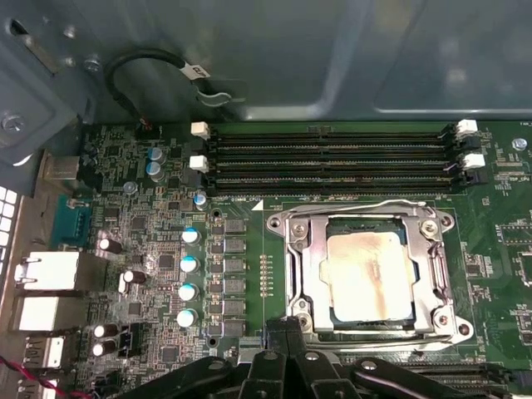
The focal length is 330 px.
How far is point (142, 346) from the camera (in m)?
0.16
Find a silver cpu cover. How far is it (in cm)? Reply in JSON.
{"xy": [371, 286], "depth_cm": 16.3}
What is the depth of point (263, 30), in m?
0.14
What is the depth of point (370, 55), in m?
0.15
